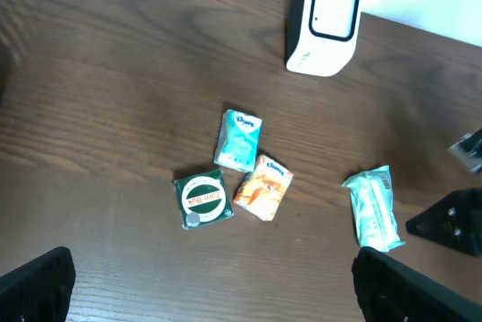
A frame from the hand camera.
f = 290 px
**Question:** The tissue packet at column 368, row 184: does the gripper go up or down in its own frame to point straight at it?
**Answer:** down

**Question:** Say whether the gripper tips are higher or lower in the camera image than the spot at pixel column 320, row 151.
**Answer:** lower

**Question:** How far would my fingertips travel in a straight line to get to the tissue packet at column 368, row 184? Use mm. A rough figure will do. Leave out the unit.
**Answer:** 395

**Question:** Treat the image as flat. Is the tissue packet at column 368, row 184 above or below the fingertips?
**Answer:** above

